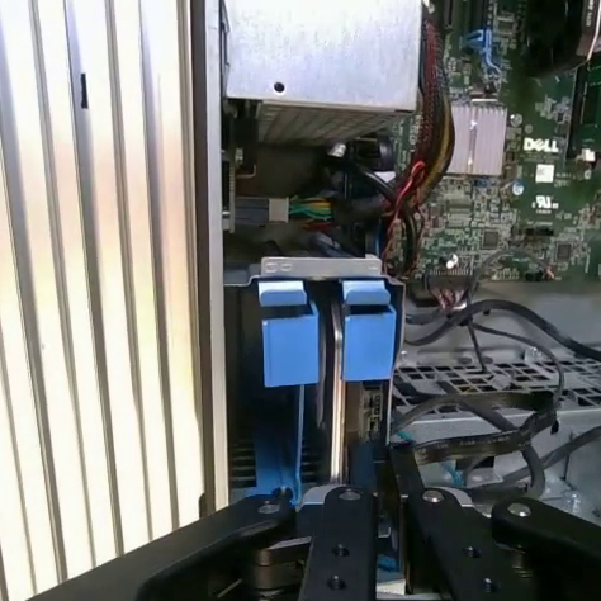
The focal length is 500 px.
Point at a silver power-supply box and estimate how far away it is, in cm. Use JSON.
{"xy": [330, 69], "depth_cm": 15.7}
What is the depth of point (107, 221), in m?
0.309
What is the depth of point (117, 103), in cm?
29.8
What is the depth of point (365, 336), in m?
0.190
